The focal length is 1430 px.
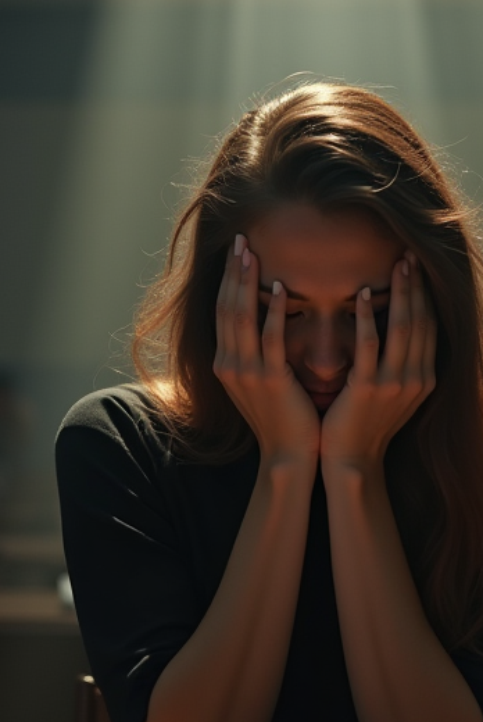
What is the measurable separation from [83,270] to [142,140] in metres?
1.04

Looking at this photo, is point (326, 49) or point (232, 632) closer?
point (232, 632)

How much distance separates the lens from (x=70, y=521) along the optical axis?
1268mm

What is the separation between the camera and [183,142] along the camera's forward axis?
34.3 ft

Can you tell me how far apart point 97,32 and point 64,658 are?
8547 millimetres

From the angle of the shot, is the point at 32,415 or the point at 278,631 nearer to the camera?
the point at 278,631

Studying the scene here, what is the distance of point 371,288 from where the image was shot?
1295 millimetres

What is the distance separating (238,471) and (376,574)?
213 mm

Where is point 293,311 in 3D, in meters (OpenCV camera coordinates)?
(0.05, -0.05, 1.32)

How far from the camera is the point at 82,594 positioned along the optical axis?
1.25m

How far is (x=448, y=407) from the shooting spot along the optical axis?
1350mm

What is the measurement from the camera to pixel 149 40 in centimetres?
1047

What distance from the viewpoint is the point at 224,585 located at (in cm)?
122

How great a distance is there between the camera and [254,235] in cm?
132

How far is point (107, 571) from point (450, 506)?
1.01ft

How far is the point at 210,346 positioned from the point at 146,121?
925 centimetres

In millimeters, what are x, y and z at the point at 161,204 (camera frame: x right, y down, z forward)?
(-595, -1165, 10636)

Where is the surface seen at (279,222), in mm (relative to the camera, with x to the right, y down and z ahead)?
(35, -126, 1296)

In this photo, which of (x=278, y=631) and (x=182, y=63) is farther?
(x=182, y=63)

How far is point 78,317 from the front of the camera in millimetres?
10445

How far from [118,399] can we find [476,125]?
30.8 feet
